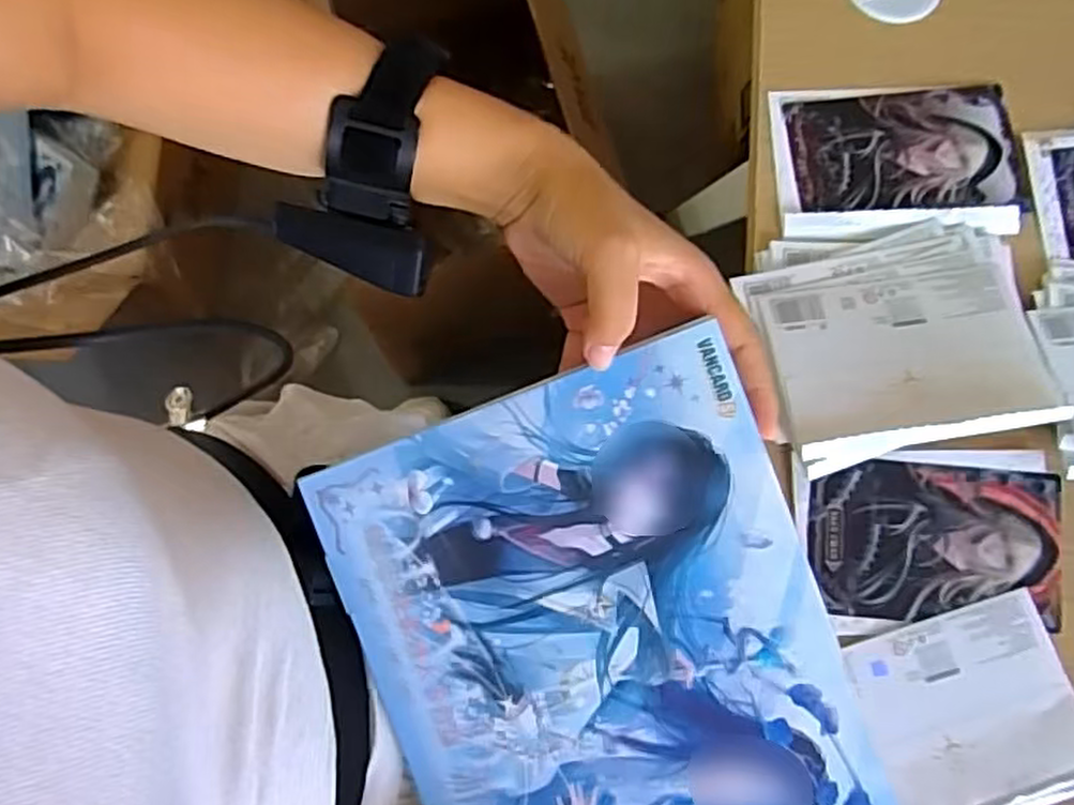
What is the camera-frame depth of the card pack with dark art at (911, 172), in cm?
58.7
